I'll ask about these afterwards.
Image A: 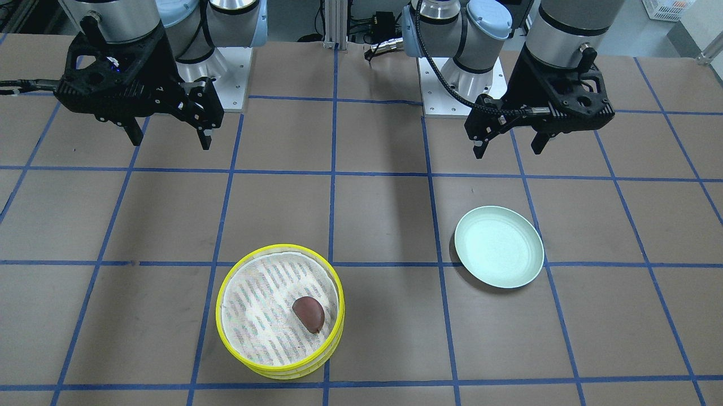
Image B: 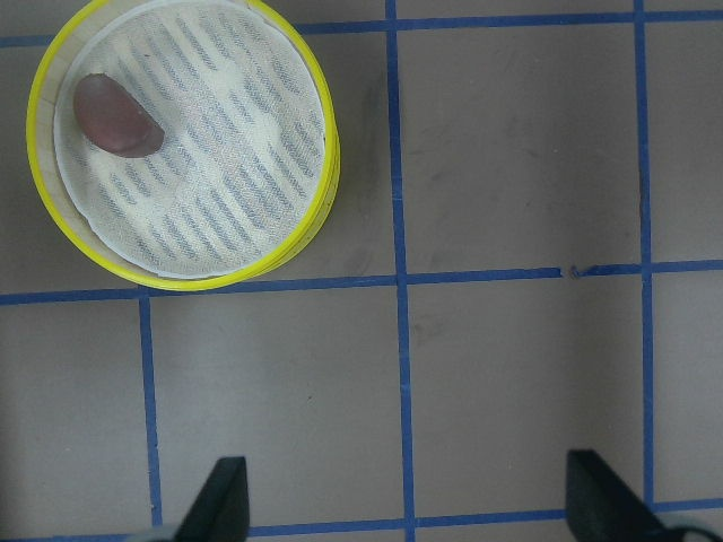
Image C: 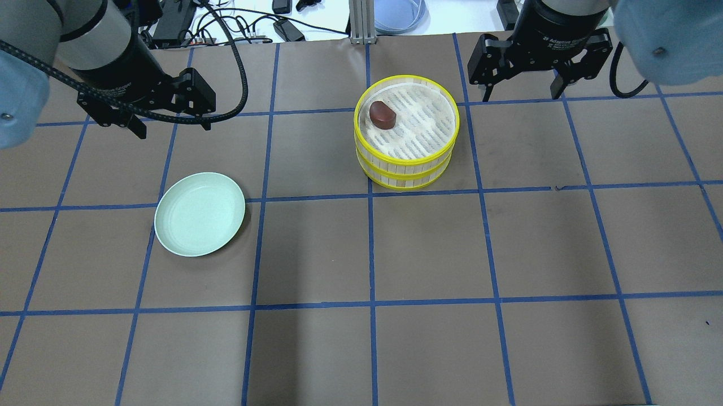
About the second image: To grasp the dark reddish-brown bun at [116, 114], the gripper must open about 43 mm.
